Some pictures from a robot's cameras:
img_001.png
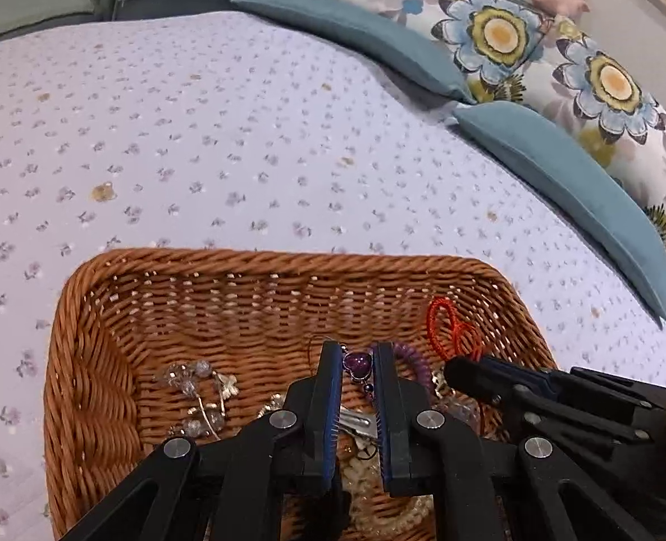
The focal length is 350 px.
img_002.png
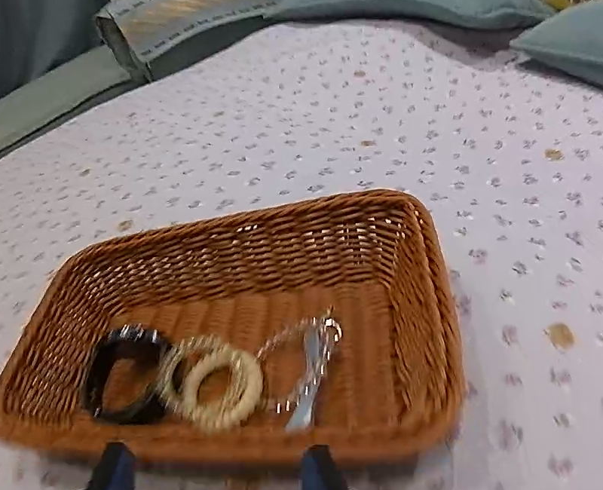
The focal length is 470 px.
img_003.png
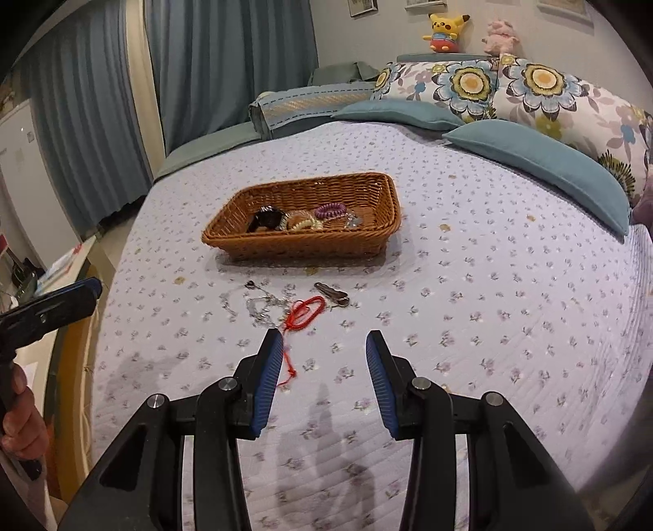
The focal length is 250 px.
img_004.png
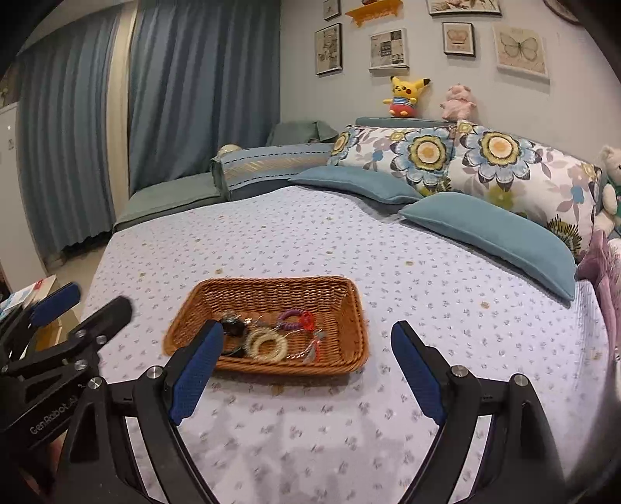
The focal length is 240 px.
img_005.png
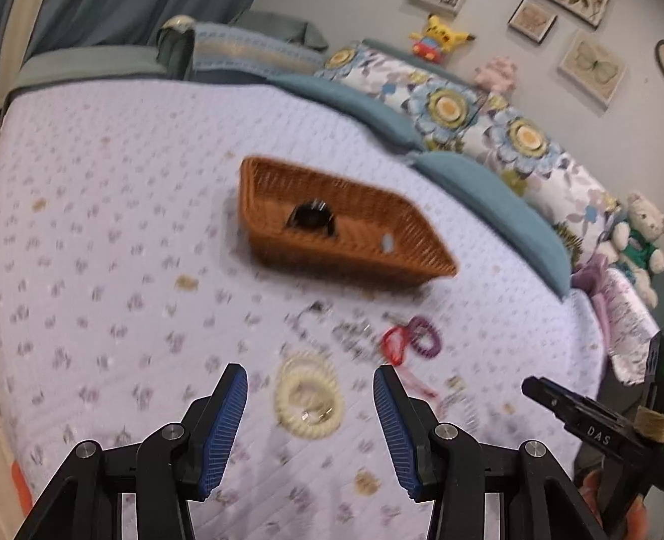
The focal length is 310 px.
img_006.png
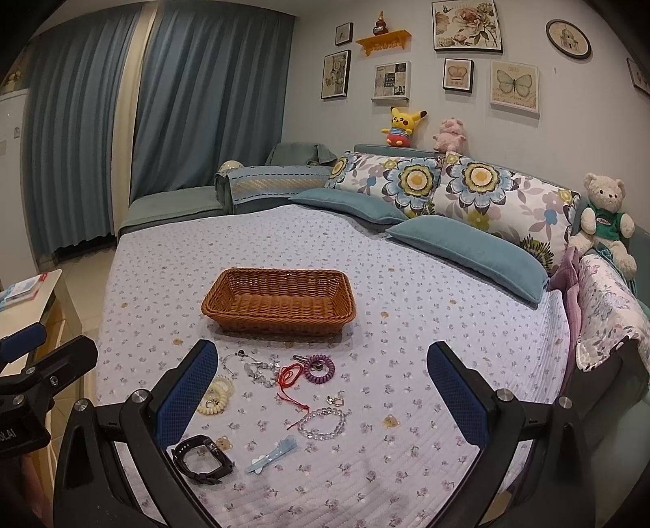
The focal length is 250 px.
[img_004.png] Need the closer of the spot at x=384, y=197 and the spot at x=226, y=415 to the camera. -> It looks like the spot at x=226, y=415 is nearer.
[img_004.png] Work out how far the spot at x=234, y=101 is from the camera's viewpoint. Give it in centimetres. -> Somewhere near 188.8 cm.
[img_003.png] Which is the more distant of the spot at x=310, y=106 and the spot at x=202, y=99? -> That would be the spot at x=202, y=99.
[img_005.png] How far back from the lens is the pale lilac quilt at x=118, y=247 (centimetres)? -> I'd say 24.8 cm.
